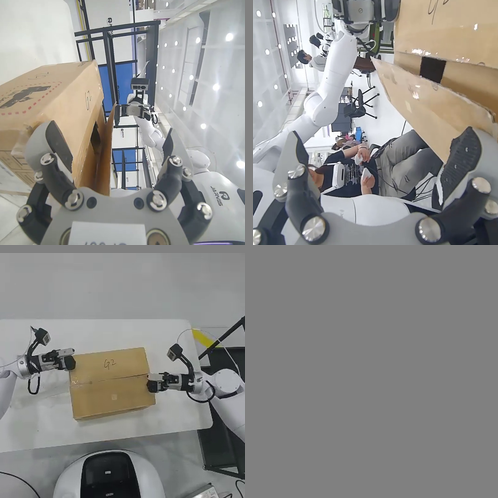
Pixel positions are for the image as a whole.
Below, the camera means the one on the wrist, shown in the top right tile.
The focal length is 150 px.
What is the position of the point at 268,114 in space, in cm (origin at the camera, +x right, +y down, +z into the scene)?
(-389.8, -29.9, 555.3)

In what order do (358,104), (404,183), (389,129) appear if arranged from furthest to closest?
(358,104) > (389,129) > (404,183)

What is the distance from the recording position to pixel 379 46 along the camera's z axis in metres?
1.731

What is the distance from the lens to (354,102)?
3707mm

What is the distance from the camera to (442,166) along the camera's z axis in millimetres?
893

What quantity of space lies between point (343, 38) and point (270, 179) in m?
0.457

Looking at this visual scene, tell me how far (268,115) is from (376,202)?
21.064 feet

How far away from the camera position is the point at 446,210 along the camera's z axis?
6.6cm

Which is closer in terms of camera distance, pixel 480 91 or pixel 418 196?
pixel 480 91

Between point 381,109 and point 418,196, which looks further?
point 381,109

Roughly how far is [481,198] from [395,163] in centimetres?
104.6

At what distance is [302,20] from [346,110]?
15.345 ft

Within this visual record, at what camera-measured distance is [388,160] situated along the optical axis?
1087 millimetres

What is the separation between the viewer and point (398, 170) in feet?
3.236

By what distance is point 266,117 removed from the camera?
547.5cm

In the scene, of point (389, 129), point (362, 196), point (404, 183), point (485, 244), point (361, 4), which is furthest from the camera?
point (389, 129)

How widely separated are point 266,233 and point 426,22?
253mm

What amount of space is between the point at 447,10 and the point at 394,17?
17.0cm

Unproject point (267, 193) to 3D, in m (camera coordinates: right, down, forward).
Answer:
(-0.279, 0.183, 0.387)

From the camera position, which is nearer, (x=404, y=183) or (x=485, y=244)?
(x=485, y=244)

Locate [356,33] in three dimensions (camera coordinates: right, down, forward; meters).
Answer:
(-0.052, -0.236, 0.404)

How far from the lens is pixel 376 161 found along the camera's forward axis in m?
1.135

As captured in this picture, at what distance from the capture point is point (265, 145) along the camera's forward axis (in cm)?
55.3
